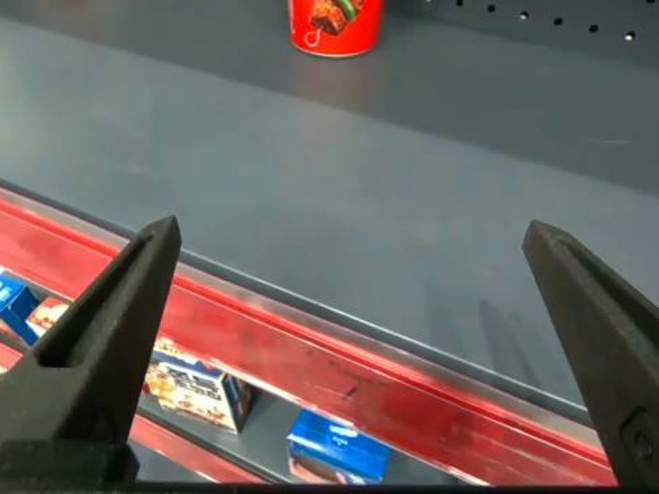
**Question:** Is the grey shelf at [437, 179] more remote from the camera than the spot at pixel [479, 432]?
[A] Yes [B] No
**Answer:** [A] Yes

